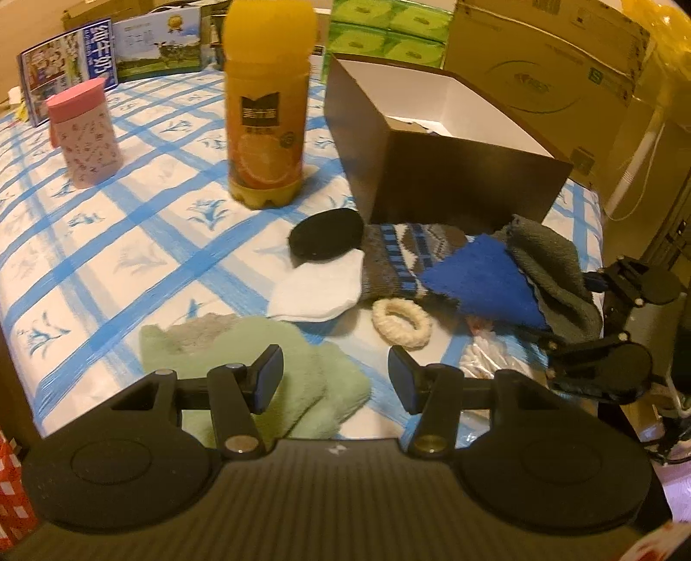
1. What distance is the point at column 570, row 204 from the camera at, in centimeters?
45.7 cm
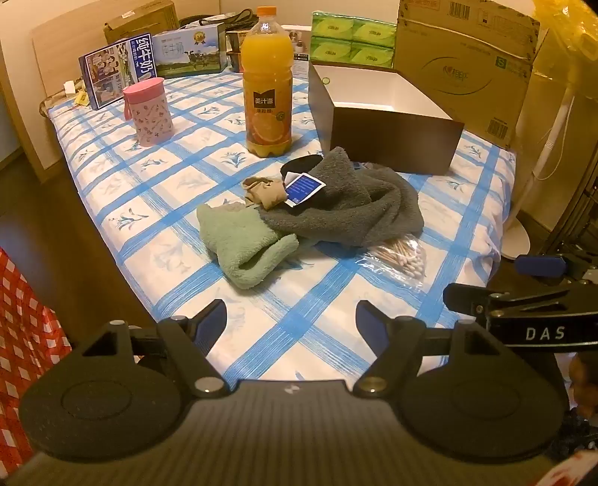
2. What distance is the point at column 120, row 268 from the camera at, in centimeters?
32.6 cm
